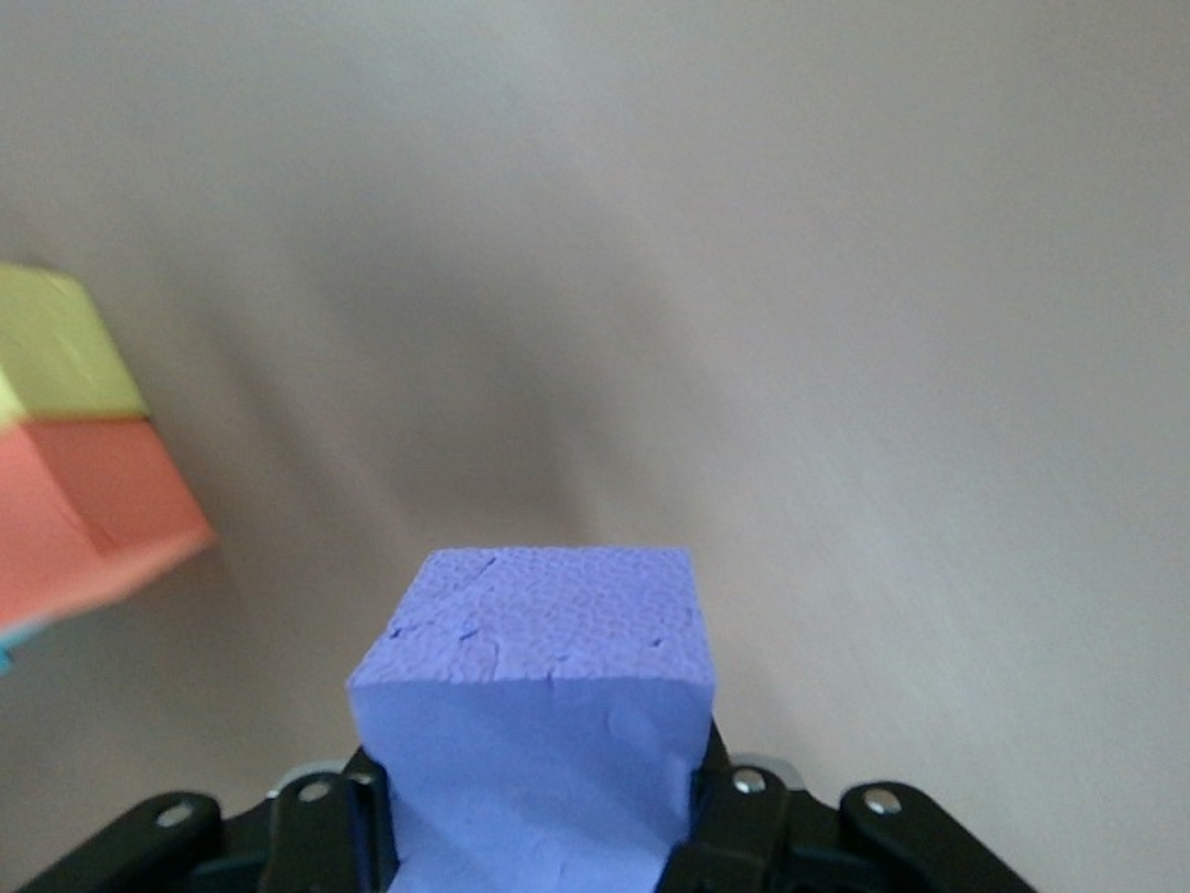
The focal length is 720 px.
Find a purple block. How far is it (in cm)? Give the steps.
Location: (534, 689)
Edge pixels: (356, 719), (709, 719)
Size in the image = 709 - 356 = 353 px
Actual size: about 5.8 cm
Distance = focal length * actual size / size in the image = 720 * 5.8 / 353 = 11.8 cm
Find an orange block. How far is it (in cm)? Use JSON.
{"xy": [101, 512], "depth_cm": 26.4}
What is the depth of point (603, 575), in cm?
15.3
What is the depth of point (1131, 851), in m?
0.274
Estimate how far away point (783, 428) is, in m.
0.279
